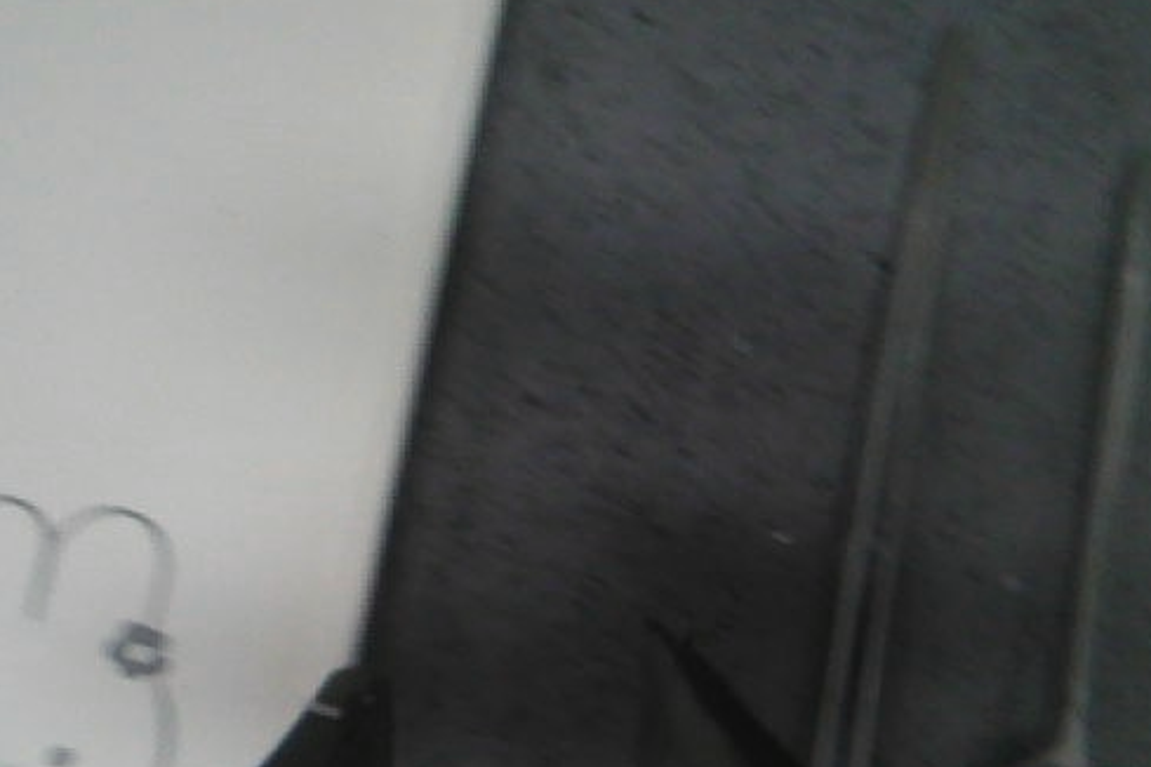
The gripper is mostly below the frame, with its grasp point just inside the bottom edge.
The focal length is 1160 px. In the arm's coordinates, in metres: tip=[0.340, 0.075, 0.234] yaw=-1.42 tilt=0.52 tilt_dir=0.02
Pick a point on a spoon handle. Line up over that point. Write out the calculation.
Spoon handle: at (1128, 304)
Spot straight below the gripper: (483, 681)
Error right in the image ≈ 0.148 m
Error up in the image ≈ 0.080 m
Image right, in the arm's axes = (cos(yaw), sin(yaw)) = (cos(-1.42), sin(-1.42)) = (0.150, -0.989)
Image up, in the arm's axes = (-sin(yaw), cos(yaw)) = (0.989, 0.150)
Move = error right × image right + error up × image up = 0.148 × (0.150, -0.989) + 0.080 × (0.989, 0.150) = (0.101, -0.134) m
Target = tip + move = (0.340, 0.075) + (0.101, -0.134) = (0.441, -0.059) m
Distance to move = √(0.101² + (-0.134)²) = 0.168 m
Lined up before the move (within 0.02 m)? 0.168 ≥ 0.02, so no
